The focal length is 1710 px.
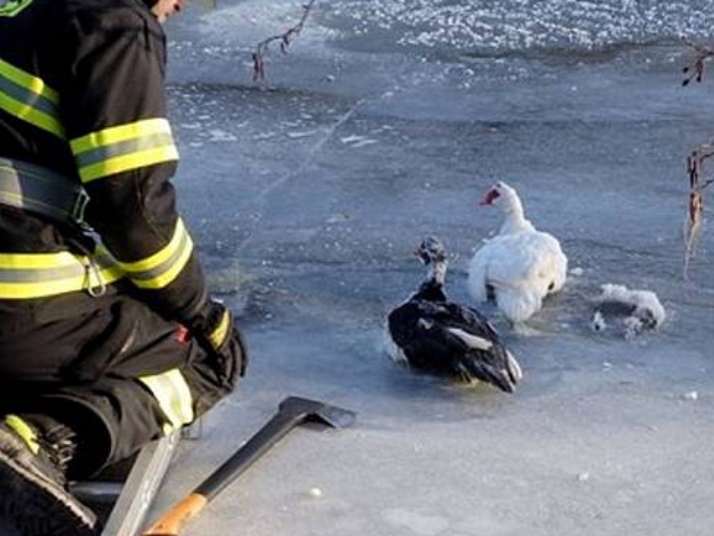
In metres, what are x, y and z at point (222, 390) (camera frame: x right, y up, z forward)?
(-0.34, -0.31, 4.28)

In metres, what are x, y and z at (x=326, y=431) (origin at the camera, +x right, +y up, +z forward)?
(-0.08, -0.42, 4.40)

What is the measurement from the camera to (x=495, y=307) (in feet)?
17.4

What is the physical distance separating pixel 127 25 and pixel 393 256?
89.8 inches

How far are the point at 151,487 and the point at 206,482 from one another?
15 cm

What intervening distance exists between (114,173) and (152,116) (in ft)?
0.53

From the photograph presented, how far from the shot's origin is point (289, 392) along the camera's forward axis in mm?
4652

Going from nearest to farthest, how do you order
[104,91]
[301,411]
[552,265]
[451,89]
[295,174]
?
[104,91] < [301,411] < [552,265] < [295,174] < [451,89]

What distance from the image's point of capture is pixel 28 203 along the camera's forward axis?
3717 mm

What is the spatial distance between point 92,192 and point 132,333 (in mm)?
443

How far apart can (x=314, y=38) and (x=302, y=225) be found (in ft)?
11.1

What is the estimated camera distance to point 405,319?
4.72m

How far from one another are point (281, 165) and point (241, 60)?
200 cm

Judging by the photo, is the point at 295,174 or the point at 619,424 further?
the point at 295,174

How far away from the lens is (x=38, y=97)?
3.68 m

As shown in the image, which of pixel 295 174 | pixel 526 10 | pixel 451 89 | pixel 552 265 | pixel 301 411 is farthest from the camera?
pixel 526 10

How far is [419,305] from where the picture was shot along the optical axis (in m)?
4.75

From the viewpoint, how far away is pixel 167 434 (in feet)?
13.4

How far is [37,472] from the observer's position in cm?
360

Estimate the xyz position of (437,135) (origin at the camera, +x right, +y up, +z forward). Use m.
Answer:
(0.35, 0.58, 7.41)

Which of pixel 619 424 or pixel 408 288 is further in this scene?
pixel 408 288

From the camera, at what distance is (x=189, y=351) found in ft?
13.7

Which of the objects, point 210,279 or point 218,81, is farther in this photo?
point 218,81
